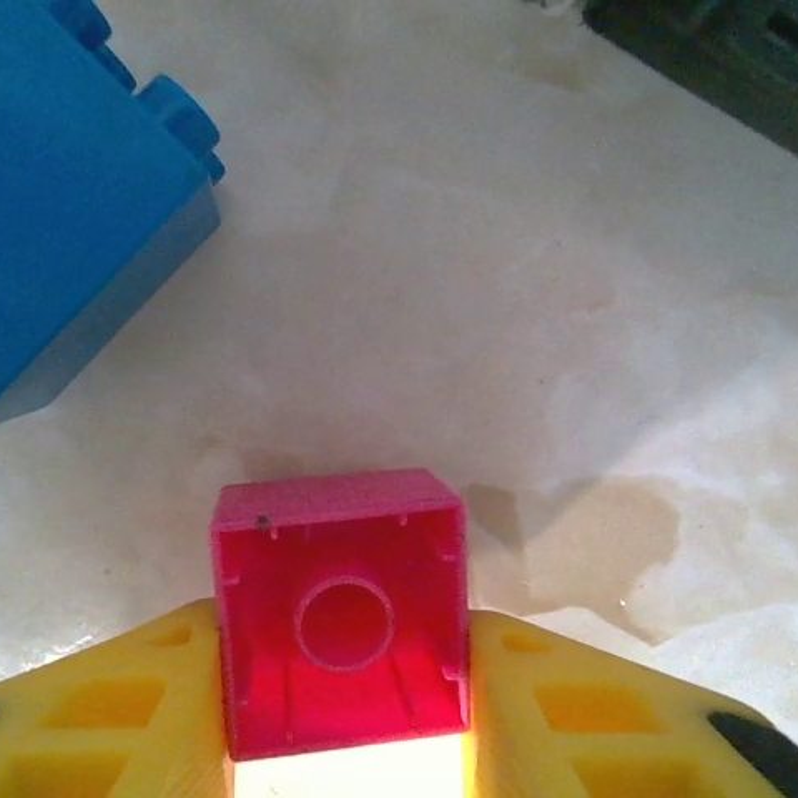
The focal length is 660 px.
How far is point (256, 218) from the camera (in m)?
0.098
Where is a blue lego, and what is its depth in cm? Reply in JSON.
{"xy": [12, 198], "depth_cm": 6.4}
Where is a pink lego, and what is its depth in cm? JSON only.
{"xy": [341, 591], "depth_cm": 8.4}
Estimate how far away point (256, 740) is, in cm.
8.2
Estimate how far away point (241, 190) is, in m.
0.097
